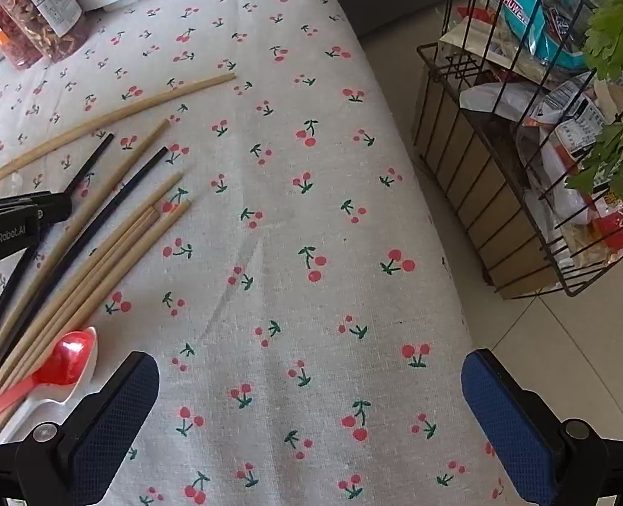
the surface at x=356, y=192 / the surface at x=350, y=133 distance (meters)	0.038
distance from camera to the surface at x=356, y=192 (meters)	0.186
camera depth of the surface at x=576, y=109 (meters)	0.194
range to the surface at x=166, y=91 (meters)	0.219
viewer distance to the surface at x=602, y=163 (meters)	0.129
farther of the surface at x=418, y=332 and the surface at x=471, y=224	surface at x=471, y=224
